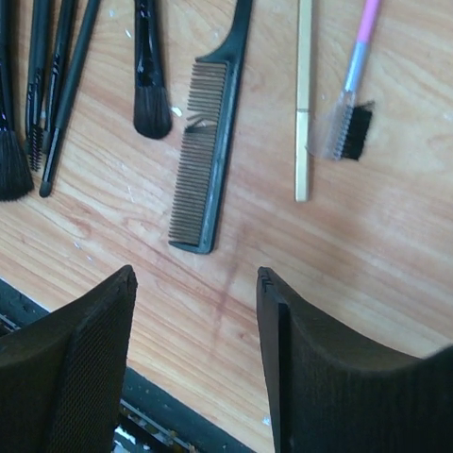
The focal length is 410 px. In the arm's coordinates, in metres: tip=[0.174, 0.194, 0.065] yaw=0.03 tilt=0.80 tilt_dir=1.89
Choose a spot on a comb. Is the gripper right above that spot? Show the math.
Comb: at (212, 103)
Spot straight below the gripper: (231, 252)
Offset right in the picture ≈ -0.009 m
Offset up in the picture ≈ 0.072 m
Picture right, in the arm's axes = (cos(yaw), sin(yaw)) = (cos(0.03), sin(0.03)) = (1.000, 0.030)
Picture up, in the arm's axes = (-sin(yaw), cos(yaw)) = (-0.030, 1.000)
Move = offset right × picture right + offset up × picture up = -0.009 × (1.000, 0.030) + 0.072 × (-0.030, 1.000) = (-0.011, 0.072) m
Target = tip + move = (0.174, 0.194) + (-0.011, 0.072) = (0.163, 0.266) m
Distance to move = √((-0.011)² + 0.072²) = 0.073 m
Lined up (within 0.02 m)? 0.073 ≥ 0.02, so no
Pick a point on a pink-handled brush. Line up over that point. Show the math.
Pink-handled brush: at (338, 129)
Spot straight below the gripper: (231, 252)
Offset right in the picture ≈ 0.049 m
Offset up in the picture ≈ 0.058 m
Picture right, in the arm's axes = (cos(yaw), sin(yaw)) = (cos(0.03), sin(0.03)) = (1.000, 0.030)
Picture up, in the arm's axes = (-sin(yaw), cos(yaw)) = (-0.030, 1.000)
Move = offset right × picture right + offset up × picture up = 0.049 × (1.000, 0.030) + 0.058 × (-0.030, 1.000) = (0.047, 0.059) m
Target = tip + move = (0.174, 0.194) + (0.047, 0.059) = (0.221, 0.253) m
Distance to move = √(0.047² + 0.059²) = 0.075 m
Lined up already (within 0.02 m)? 0.075 ≥ 0.02, so no
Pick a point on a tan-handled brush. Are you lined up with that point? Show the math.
Tan-handled brush: at (307, 96)
Spot straight below the gripper: (231, 252)
Offset right in the picture ≈ 0.035 m
Offset up in the picture ≈ 0.072 m
Picture right, in the arm's axes = (cos(yaw), sin(yaw)) = (cos(0.03), sin(0.03)) = (1.000, 0.030)
Picture up, in the arm's axes = (-sin(yaw), cos(yaw)) = (-0.030, 1.000)
Move = offset right × picture right + offset up × picture up = 0.035 × (1.000, 0.030) + 0.072 × (-0.030, 1.000) = (0.033, 0.073) m
Target = tip + move = (0.174, 0.194) + (0.033, 0.073) = (0.207, 0.267) m
Distance to move = √(0.033² + 0.073²) = 0.080 m
Lined up (within 0.02 m)? 0.080 ≥ 0.02, so no
